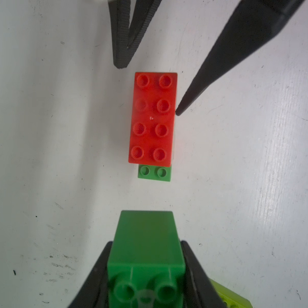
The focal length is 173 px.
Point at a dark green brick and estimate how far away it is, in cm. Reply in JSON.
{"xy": [146, 239], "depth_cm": 8.0}
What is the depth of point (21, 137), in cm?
30.0
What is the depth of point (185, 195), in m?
0.252
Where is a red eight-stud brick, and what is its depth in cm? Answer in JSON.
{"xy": [153, 120], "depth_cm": 11.9}
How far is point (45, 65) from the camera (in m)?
0.293
